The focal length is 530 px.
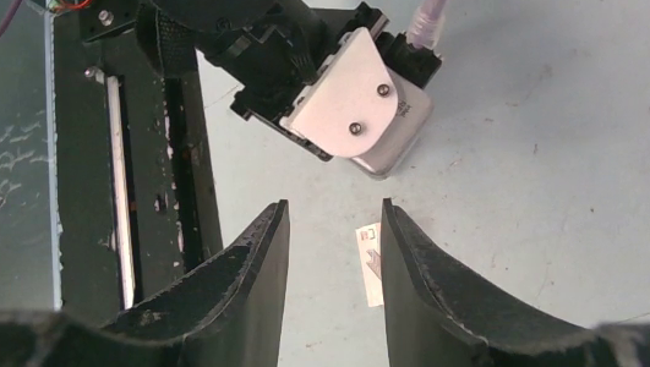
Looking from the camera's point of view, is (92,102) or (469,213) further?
(92,102)

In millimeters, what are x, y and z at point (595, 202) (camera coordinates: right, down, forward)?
(175, 12, 336)

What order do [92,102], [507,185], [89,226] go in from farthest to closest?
[92,102] > [89,226] > [507,185]

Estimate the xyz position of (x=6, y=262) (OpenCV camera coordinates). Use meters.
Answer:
(-0.286, 0.071, 0.483)

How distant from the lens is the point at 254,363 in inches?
3.51

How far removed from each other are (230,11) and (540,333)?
158mm

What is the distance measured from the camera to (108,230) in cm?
45.3

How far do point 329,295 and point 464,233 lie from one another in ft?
0.34

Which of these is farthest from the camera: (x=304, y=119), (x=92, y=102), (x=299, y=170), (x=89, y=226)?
(x=92, y=102)

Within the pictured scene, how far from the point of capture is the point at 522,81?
36.7 centimetres

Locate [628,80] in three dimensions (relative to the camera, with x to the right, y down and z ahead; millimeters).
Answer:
(204, -69, 344)

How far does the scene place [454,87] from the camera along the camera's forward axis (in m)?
0.38

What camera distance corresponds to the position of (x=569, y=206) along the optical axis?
13.43 inches

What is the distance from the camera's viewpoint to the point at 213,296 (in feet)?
0.28

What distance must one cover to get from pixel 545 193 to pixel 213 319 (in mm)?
318

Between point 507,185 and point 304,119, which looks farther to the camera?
point 507,185

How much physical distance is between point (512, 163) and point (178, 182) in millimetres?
266

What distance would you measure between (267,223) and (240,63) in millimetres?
161

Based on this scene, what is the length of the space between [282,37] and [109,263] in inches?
10.91

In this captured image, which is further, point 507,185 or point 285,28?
point 507,185

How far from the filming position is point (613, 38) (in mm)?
352

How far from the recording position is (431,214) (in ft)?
1.21

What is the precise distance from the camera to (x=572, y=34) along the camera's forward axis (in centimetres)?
36.2
